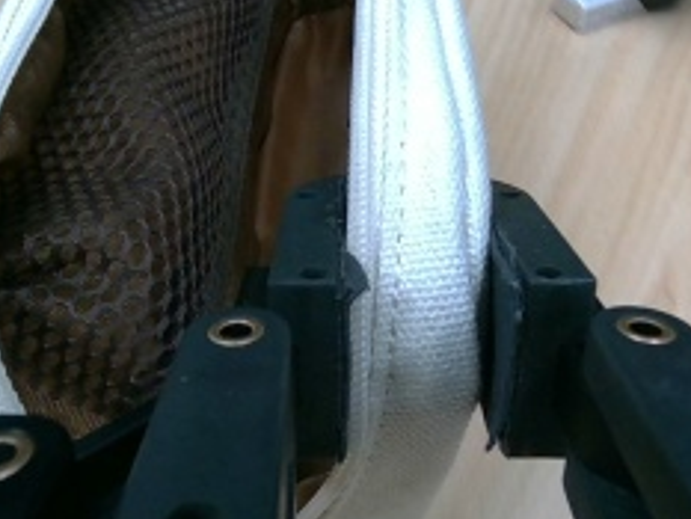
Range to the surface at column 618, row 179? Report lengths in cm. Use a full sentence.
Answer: The distance between the lens and the surface at column 618, row 179 is 20.4 centimetres.
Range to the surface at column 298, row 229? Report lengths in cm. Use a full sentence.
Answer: The distance between the lens and the surface at column 298, row 229 is 9.1 centimetres.
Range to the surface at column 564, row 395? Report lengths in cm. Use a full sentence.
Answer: The distance between the lens and the surface at column 564, row 395 is 8.2 centimetres.
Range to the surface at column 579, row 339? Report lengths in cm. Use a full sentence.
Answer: The distance between the lens and the surface at column 579, row 339 is 8.0 centimetres.
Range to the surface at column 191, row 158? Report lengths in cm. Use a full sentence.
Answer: The distance between the lens and the surface at column 191, row 158 is 11.7 centimetres.
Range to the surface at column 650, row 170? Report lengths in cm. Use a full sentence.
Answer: The distance between the lens and the surface at column 650, row 170 is 20.5 centimetres.
